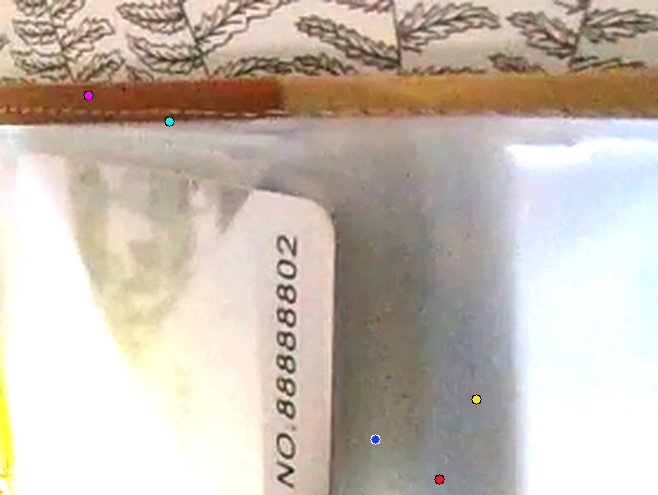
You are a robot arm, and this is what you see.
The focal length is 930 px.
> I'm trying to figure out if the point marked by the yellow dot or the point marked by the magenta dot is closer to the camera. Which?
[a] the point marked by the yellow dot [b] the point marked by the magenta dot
[a] the point marked by the yellow dot
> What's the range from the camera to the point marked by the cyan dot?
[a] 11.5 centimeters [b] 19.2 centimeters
[a] 11.5 centimeters
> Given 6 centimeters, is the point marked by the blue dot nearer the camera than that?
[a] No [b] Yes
[a] No
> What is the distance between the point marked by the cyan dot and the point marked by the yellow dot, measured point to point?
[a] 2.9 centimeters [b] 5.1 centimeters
[b] 5.1 centimeters
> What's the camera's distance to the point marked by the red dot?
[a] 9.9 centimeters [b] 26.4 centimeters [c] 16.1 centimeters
[a] 9.9 centimeters
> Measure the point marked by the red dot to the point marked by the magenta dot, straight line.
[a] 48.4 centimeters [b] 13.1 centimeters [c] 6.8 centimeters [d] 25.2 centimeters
[c] 6.8 centimeters
